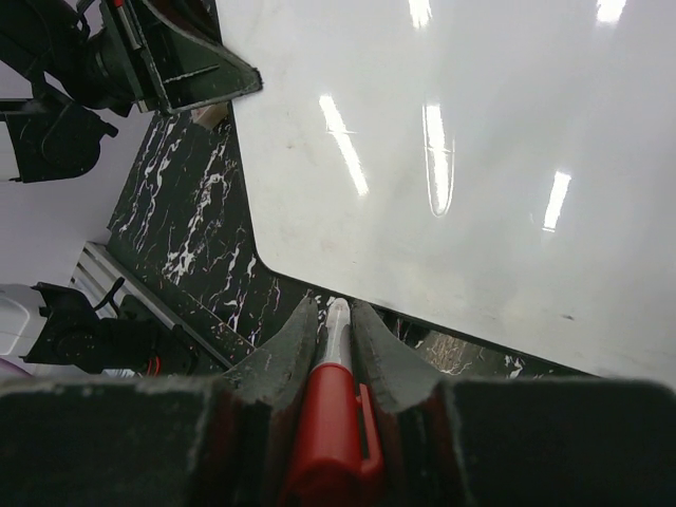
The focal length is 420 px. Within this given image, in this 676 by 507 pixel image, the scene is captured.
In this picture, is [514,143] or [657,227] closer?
[657,227]

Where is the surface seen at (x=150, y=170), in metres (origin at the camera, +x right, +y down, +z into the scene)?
(-0.310, -0.142, 0.666)

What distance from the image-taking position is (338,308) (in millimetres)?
151

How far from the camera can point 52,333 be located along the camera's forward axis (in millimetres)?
420

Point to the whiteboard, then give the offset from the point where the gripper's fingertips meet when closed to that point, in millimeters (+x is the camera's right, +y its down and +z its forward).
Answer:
(476, 137), offset (78, -87, 83)

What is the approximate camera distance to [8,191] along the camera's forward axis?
0.629 meters

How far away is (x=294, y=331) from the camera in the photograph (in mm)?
109

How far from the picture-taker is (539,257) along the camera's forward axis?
23.3 centimetres

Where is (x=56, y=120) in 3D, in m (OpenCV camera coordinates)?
(-0.248, -0.119, 0.355)

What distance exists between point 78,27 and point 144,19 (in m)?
0.100

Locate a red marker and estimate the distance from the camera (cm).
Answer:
[334, 424], 7.4 cm

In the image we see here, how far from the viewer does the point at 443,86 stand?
0.233 m

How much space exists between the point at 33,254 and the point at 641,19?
831mm

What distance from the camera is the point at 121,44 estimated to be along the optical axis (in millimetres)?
306

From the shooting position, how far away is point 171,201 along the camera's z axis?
60.6 cm

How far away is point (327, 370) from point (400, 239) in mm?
196

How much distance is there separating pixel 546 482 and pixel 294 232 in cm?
29.7

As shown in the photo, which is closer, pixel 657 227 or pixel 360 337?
pixel 360 337

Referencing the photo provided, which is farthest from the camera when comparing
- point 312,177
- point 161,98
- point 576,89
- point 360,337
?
point 161,98
